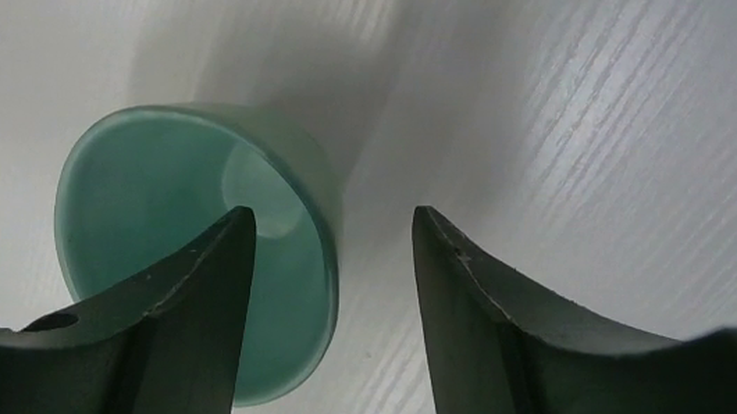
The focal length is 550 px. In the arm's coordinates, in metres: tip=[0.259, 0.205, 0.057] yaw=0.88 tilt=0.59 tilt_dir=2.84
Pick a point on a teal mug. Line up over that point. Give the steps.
Teal mug: at (153, 174)
Spot straight below the gripper: (332, 217)
Offset right in the image ≈ -0.063 m
Offset up in the image ≈ 0.001 m
Image right, in the arm's axes = (cos(yaw), sin(yaw)) = (cos(0.88), sin(0.88)) = (0.637, 0.771)
Image up, in the arm's axes = (-sin(yaw), cos(yaw)) = (-0.771, 0.637)
Move = offset right × image right + offset up × image up = -0.063 × (0.637, 0.771) + 0.001 × (-0.771, 0.637) = (-0.041, -0.048) m
Goal = tip + move = (0.259, 0.205) + (-0.041, -0.048) = (0.218, 0.157) m
Length of the move = √((-0.041)² + (-0.048)²) = 0.063 m
Already lined up (within 0.02 m)? 0.063 ≥ 0.02, so no
